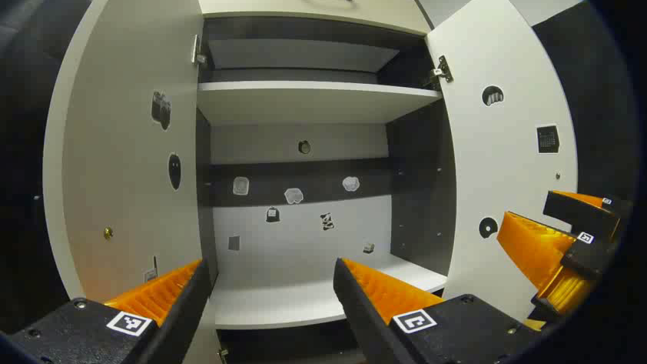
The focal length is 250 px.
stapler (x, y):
No stapler in view.
back wall pixel:
(293, 196)
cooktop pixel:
Cooktop not found.
white shoe cabinet in view:
Yes.
the spot at (282, 215) distance to camera:
62.4 cm.
